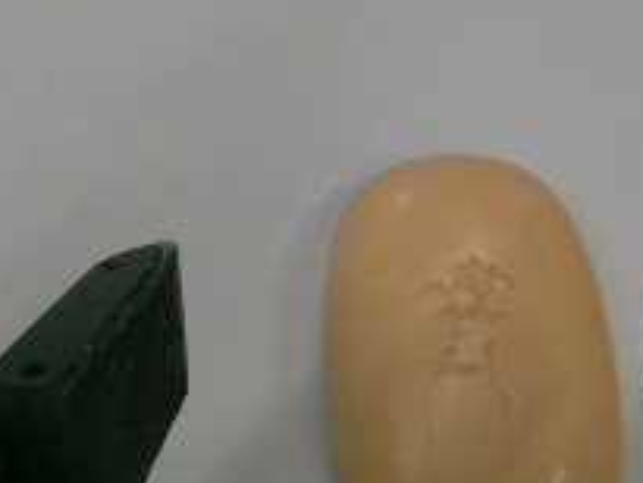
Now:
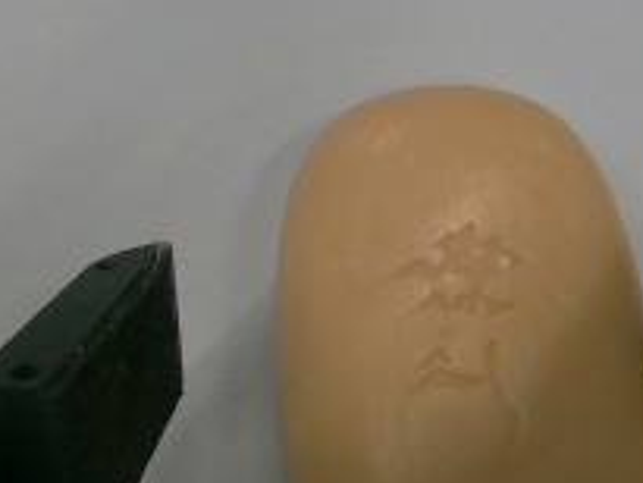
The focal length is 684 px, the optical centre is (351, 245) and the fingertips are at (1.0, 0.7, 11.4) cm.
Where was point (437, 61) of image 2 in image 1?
[447, 135]
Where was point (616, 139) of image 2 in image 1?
[587, 199]
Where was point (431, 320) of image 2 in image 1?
[445, 325]
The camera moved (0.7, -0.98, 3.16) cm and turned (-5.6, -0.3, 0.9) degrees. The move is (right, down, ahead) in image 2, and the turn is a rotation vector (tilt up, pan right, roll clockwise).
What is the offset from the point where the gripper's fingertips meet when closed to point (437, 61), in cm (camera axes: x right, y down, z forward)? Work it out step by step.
Match in image 1: (447, 135)
Lens distortion: small, but there's too little parallax to triangulate reliably
Depth by eye ~ 14.2 cm
Right of the camera = (x - centre x) * depth / focal length = (437 - 351) * 14.2 / 684 = 1.8 cm
Down from the camera = (y - centre y) * depth / focal length = (61 - 245) * 14.2 / 684 = -3.8 cm
Offset = (right, down, depth) - fingertips = (1.8, -3.8, 14.2) - (1.0, 0.7, 11.4) = (0.8, -4.5, 2.8) cm
Would closing now pinch that exact spot? no
